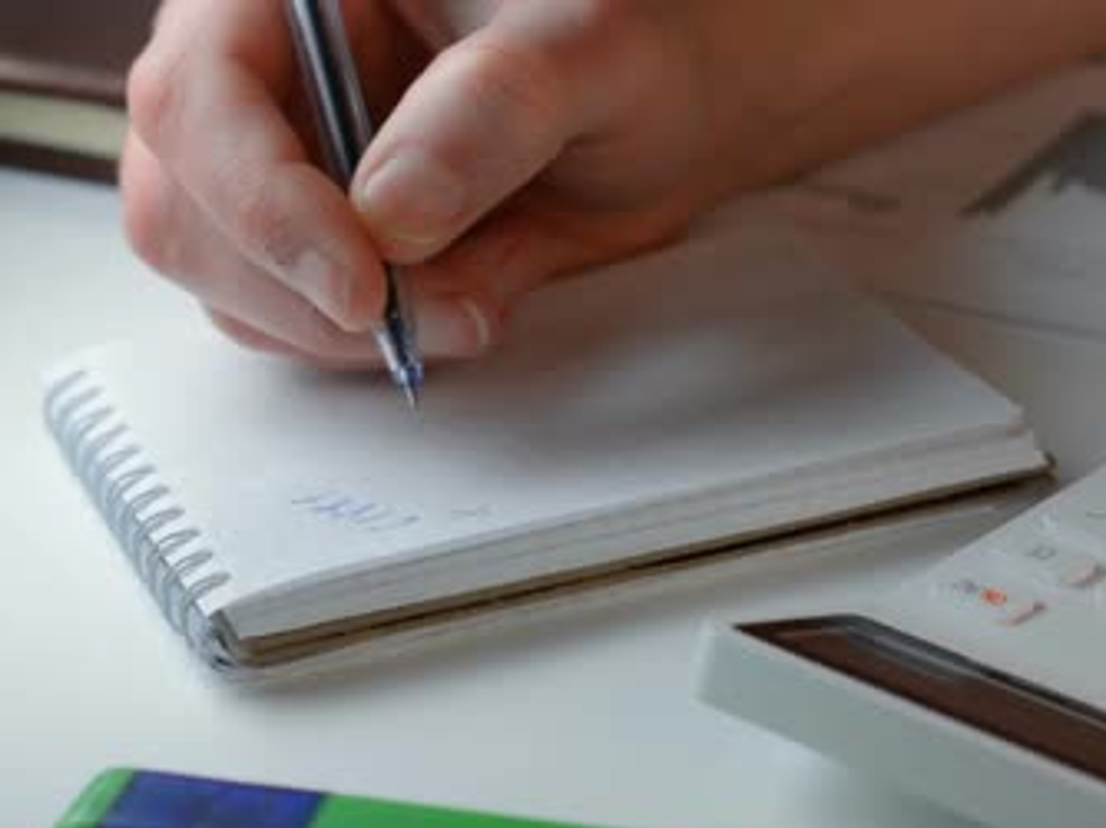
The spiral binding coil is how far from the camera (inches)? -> 22.0
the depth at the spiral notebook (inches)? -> 22.4
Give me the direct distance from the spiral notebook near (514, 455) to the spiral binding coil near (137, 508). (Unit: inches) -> 2.2
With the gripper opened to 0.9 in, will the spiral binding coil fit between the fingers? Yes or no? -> Yes
